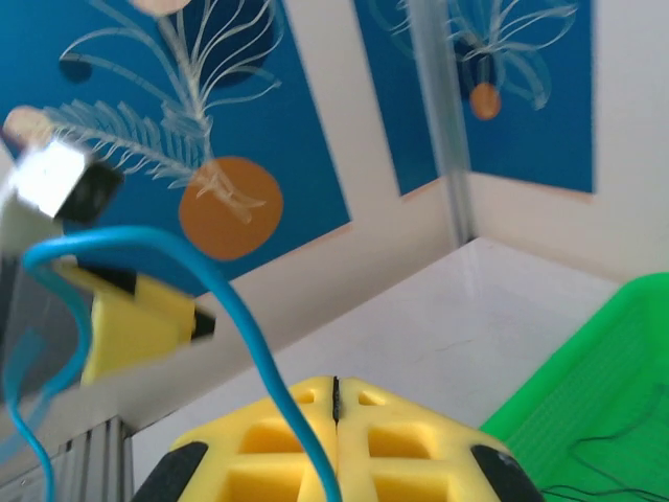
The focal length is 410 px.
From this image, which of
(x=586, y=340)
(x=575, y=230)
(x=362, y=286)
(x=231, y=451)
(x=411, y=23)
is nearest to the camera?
(x=231, y=451)

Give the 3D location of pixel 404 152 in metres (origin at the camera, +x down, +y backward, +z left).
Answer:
(-0.180, -0.750, -0.131)

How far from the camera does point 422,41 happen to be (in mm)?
689

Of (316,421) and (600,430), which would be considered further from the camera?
(600,430)

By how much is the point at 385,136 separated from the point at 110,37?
43.4cm

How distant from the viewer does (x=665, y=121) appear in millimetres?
459

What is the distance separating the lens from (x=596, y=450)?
1.284ft

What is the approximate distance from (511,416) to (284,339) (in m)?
0.465

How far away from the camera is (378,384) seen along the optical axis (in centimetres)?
55.5

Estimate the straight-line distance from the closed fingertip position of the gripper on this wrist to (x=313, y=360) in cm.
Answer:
56.0

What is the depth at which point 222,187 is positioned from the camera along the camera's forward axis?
0.621 m

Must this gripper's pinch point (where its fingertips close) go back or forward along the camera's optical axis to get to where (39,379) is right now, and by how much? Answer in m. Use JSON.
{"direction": "forward", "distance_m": 0.067}

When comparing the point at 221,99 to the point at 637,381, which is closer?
the point at 637,381

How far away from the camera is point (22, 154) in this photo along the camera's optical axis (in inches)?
19.89

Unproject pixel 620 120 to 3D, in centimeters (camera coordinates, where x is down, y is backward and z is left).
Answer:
(-16.1, -50.1, -35.5)

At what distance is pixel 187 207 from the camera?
60.8cm

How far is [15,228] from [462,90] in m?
0.686

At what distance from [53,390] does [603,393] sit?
46.8 cm

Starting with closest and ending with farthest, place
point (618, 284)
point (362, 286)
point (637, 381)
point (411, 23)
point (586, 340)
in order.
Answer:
point (586, 340) → point (637, 381) → point (618, 284) → point (411, 23) → point (362, 286)

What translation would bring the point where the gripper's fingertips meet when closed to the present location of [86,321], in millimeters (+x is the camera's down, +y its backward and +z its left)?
(-5, -70, 100)

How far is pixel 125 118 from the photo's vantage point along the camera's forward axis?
543 mm

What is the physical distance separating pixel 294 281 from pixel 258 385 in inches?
7.35

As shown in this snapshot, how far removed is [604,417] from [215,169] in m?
0.570

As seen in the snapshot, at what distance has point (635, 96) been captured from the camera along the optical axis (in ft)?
1.557

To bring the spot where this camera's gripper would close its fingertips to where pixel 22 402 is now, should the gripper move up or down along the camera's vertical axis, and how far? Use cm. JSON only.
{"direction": "down", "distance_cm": 2.6}

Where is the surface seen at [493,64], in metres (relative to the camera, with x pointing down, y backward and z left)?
(-0.287, -0.627, -0.248)

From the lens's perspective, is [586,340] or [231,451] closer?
[231,451]
